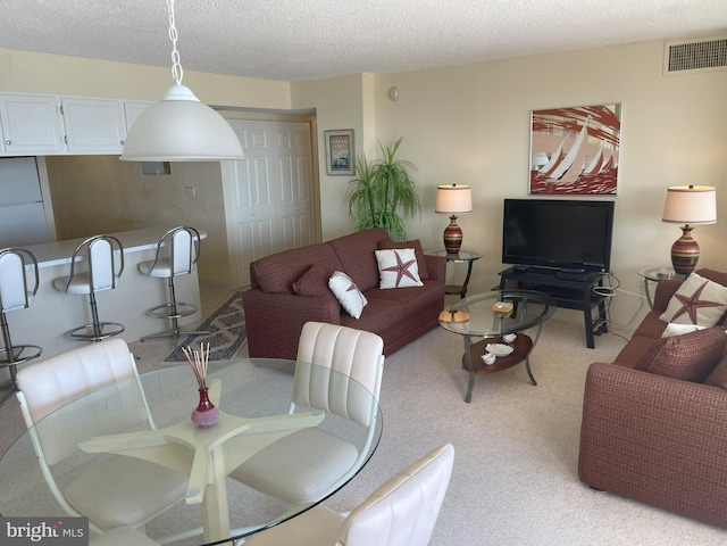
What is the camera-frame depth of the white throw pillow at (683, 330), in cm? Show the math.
Edges: (662, 334), (706, 327)
Actual span parallel to the image plane ≈ 23.3 cm
Span in the image = √((706 − 662)² + (334 − 327)²) = 45 px
Focal length ≈ 540 px
Depth = focal length × actual span ÷ span in the image = 540 × 23.3 ÷ 45 = 279.6 cm
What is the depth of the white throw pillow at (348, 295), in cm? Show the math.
Edges: (332, 274), (362, 313)
Actual span parallel to the image plane ≈ 36.5 cm
Span in the image = √((362 − 332)² + (313 − 274)²) = 49 px
Depth = focal length × actual span ÷ span in the image = 540 × 36.5 ÷ 49 = 402.2 cm
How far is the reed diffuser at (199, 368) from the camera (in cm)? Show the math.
Edges: (199, 342), (211, 426)
Actual span parallel to the image plane ≈ 30.5 cm
Span in the image = √((211 − 199)² + (426 − 342)²) = 85 px
Depth = focal length × actual span ÷ span in the image = 540 × 30.5 ÷ 85 = 193.8 cm
